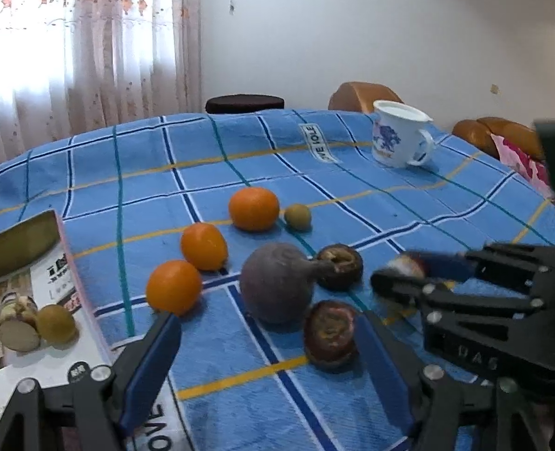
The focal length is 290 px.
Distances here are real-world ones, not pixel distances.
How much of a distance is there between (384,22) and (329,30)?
0.507 meters

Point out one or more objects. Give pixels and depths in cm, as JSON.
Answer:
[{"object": "big dull purple fruit", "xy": [278, 282], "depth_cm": 15.6}, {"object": "dark halved passion fruit", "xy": [331, 334], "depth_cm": 14.8}, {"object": "blue checked worktop", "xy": [438, 207], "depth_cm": 33.1}]

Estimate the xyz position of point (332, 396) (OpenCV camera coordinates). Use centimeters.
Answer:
(3.1, 9.3, 13.3)

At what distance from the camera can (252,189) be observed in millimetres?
263

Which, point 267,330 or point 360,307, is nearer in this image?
point 267,330

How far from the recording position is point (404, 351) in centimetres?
8.1

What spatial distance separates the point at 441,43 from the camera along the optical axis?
188.1cm

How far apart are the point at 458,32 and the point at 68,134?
3080 millimetres

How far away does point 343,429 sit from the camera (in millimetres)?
115

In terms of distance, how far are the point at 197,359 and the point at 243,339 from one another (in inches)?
1.22

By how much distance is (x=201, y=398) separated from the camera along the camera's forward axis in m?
0.128

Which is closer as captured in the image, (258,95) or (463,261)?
(463,261)

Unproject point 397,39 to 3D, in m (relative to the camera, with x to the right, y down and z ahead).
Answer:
(1.064, -1.646, 1.950)

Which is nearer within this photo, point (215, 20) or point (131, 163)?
point (131, 163)

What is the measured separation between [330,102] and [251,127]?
1.789 m

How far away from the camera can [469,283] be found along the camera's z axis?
0.206 meters

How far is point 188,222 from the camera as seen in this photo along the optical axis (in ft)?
0.876

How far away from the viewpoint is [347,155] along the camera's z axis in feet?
1.516
